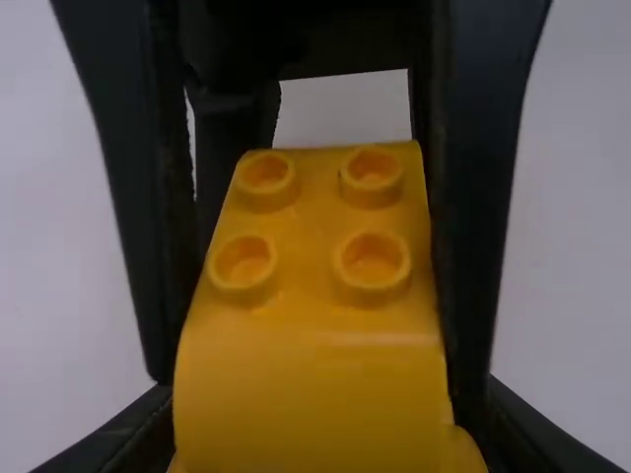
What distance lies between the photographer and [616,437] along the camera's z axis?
0.303 feet

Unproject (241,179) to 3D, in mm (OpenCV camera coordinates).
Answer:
(-14, -10, 64)

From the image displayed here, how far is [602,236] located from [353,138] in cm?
9.8

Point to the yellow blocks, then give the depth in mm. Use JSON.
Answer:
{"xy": [315, 325], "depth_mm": 48}

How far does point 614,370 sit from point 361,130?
12.2cm

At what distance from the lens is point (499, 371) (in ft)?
0.340

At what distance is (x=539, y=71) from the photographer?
0.596ft

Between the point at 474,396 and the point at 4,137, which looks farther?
the point at 4,137

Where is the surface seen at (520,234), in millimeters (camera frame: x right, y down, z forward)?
(66, -2, 129)

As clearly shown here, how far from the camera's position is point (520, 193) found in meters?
0.139

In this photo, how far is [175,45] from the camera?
0.166 feet

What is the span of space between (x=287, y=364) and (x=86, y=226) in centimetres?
13.5

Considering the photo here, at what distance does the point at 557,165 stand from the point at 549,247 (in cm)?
4.1

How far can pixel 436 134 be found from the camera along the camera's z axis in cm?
4.6

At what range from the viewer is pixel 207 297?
0.050m

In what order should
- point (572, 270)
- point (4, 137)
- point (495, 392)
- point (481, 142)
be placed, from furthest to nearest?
1. point (4, 137)
2. point (572, 270)
3. point (495, 392)
4. point (481, 142)

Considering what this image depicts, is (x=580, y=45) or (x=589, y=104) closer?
(x=589, y=104)

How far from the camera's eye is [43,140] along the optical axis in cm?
18.2
